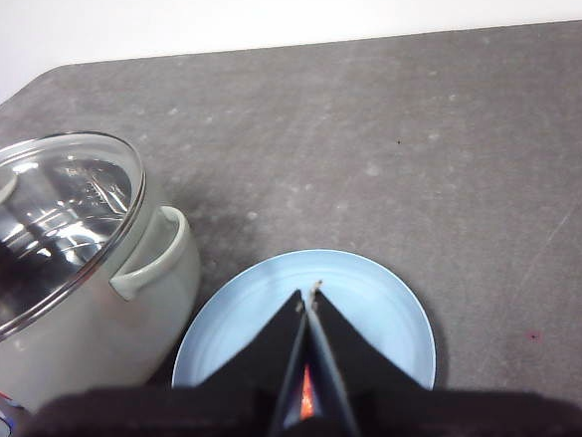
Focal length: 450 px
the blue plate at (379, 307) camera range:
37.3 cm
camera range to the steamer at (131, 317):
32.6 cm
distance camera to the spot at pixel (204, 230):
50.0 cm
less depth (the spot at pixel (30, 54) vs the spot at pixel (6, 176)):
the spot at pixel (6, 176)
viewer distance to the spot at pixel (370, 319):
37.1 cm
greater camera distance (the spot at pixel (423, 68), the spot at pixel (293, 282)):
the spot at pixel (423, 68)
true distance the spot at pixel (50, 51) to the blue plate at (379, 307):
93.5 cm
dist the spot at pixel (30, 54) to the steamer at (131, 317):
90.7 cm
